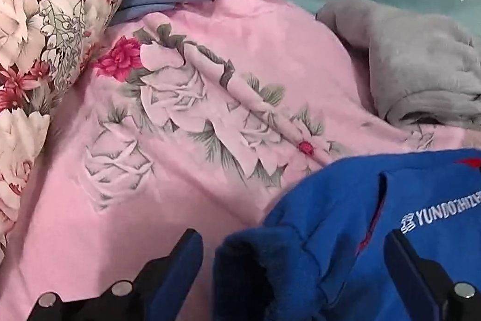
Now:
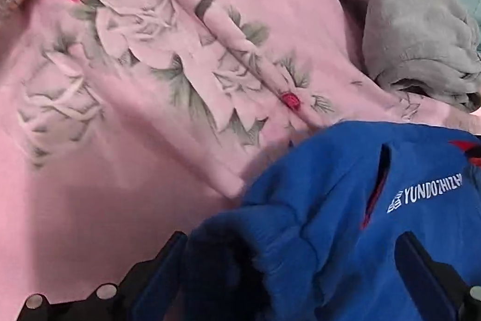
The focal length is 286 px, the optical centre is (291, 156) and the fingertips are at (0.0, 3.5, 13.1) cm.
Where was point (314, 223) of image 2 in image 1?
[315, 238]
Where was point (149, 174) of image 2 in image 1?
[191, 213]
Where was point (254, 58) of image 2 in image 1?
[271, 116]
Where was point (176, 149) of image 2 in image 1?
[212, 194]
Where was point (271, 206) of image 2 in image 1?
[279, 227]
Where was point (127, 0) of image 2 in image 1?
[163, 78]
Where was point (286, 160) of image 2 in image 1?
[292, 192]
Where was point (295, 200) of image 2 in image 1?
[298, 221]
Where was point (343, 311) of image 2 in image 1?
[353, 318]
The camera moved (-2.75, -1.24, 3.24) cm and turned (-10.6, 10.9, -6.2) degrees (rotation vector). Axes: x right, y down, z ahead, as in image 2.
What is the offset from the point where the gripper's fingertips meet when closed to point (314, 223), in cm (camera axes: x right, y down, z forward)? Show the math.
In image 1: (315, 238)
Lens distortion: small
Without the rotation = (315, 238) rotated by (10.6, -10.9, 6.2) degrees = (255, 182)
Parallax in x = 255 - 314 = -59 px
Pixels from centre = 255 - 291 = -36 px
Depth = (focal length × move right - pixels from centre × move ahead) / parallax = (286 × (-2.75) - (-36) × 3.24) / (-59) = (-786.5 - (-116.64)) / (-59) = -669.86 / (-59) = 11.4 cm
Right of the camera = (x - centre x) × depth / focal length = (314 - 291) × 11.4 / 286 = 0.9 cm
Down from the camera = (y - centre y) × depth / focal length = (223 - 156) × 11.4 / 286 = 2.7 cm
Offset = (right, down, depth) - fingertips = (0.9, 2.7, 11.4) - (0.0, 3.5, 13.1) = (0.9, -0.8, -1.7) cm
Between the fingers? maybe
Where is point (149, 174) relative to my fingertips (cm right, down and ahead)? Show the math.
In image 1: (191, 213)
Lens distortion: noticeable, but triangulation still works here
Without the rotation = (191, 213) rotated by (10.6, -10.9, 6.2) degrees = (124, 147)
Parallax in y = 147 - 174 = -27 px
Pixels from centre = 147 - 156 = -9 px
Depth = (focal length × move down - pixels from centre × move ahead) / parallax = (286 × (-1.24) - (-9) × 3.24) / (-27) = (-354.64 - (-29.16)) / (-27) = -325.48 / (-27) = 12.1 cm
Right of the camera ≈ -6.6 cm
Down from the camera ≈ 0.9 cm
Offset = (right, down, depth) - fingertips = (-6.6, 0.9, 12.1) - (0.0, 3.5, 13.1) = (-6.6, -2.6, -1.0) cm
Between the fingers? no
